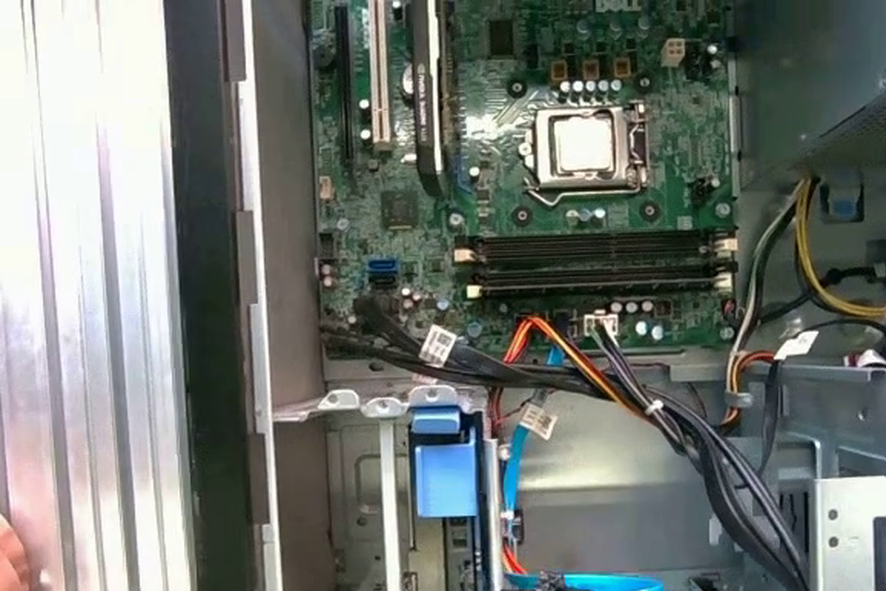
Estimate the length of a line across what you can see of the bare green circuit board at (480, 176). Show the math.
True span ≈ 24.4 cm
Edges: (318, 176), (731, 176)
Span in the image = 731 - 318 = 413 px
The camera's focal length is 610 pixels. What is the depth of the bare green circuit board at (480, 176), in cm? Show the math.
Distance = focal length * true span / span in the image = 610 * 24.4 / 413 = 36.0 cm
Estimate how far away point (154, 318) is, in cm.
37.6
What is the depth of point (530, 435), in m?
0.38
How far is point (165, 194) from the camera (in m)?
0.37
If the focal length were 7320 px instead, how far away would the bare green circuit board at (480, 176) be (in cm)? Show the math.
Distance = focal length * true span / span in the image = 7320 * 24.4 / 413 = 432.5 cm
